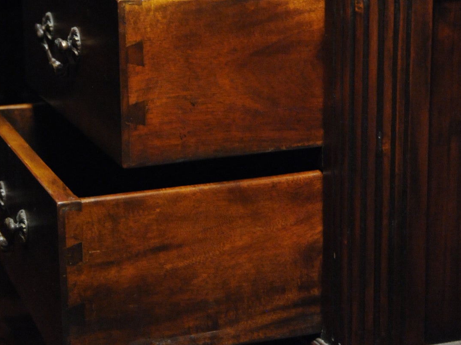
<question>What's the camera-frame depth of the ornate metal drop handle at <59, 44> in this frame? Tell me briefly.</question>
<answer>Looks like 160cm.</answer>
